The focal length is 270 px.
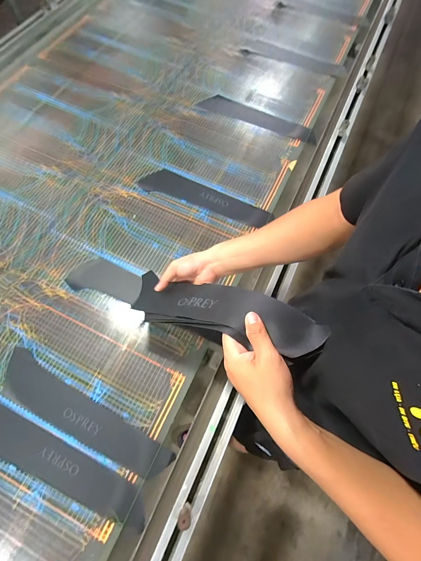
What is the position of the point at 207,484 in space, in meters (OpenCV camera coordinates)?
(-0.006, 0.402, 0.523)

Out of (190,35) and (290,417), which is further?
(190,35)

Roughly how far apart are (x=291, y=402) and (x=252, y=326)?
0.320 feet

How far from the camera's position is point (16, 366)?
613mm

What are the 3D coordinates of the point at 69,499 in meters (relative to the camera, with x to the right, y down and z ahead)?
(-0.279, 0.434, 0.526)

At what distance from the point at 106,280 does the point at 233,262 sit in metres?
0.376

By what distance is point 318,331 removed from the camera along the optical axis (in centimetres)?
35.5

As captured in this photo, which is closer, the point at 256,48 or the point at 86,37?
the point at 86,37

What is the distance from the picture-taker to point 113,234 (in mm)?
750

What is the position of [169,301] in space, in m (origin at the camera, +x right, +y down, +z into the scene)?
(-0.076, 0.039, 0.490)

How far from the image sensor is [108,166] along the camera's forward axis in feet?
2.756

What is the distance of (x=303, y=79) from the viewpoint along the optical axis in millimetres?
1118

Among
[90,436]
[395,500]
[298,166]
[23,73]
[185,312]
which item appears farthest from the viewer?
[23,73]

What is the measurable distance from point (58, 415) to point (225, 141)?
0.932 m

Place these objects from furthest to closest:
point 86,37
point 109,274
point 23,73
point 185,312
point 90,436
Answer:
point 86,37
point 23,73
point 109,274
point 90,436
point 185,312

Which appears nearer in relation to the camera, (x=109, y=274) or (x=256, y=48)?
(x=109, y=274)

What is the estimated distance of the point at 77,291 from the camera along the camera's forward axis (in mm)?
681

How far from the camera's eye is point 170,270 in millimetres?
514

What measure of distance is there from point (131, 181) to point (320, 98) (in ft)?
2.727

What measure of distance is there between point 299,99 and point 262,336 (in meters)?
1.110

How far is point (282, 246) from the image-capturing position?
0.472m

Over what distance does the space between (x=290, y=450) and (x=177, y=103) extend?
111.4 cm

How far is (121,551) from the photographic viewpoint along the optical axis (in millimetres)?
498
